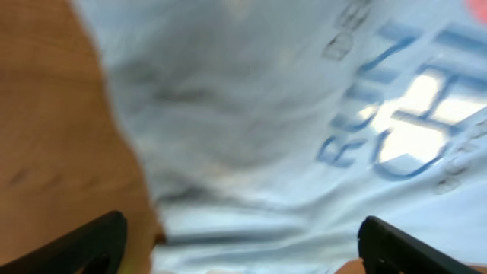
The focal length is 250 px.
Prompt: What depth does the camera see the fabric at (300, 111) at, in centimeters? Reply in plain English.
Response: Its depth is about 18.4 centimetres.

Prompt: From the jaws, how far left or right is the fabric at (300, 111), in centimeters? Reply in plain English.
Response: 4.2 centimetres right to line up with the fabric at (300, 111).

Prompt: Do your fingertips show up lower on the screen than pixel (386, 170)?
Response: Yes.

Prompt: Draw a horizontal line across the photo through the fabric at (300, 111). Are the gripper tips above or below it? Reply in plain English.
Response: In the photo, the gripper tips are below the fabric at (300, 111).

